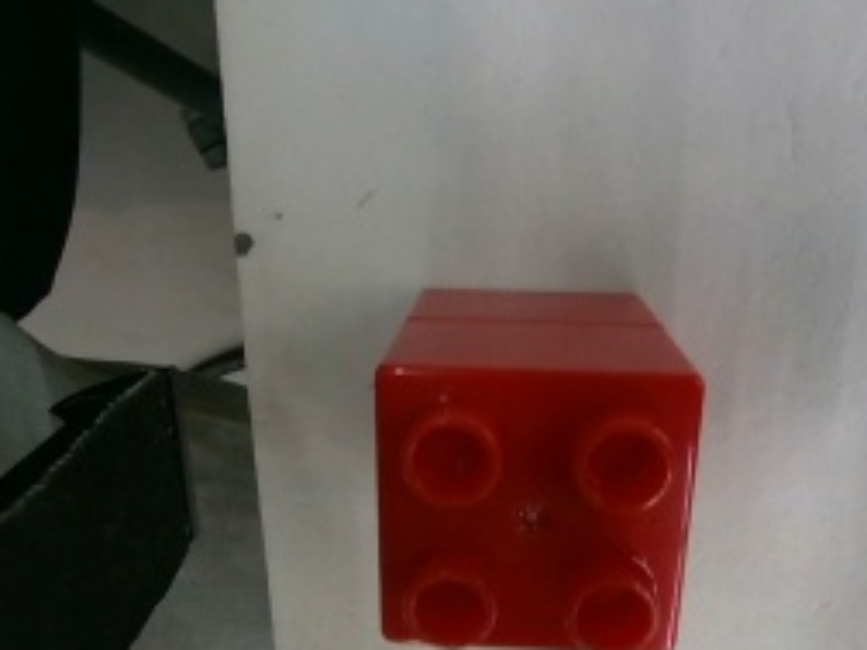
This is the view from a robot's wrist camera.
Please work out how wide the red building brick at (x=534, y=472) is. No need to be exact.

Approximately 30 mm

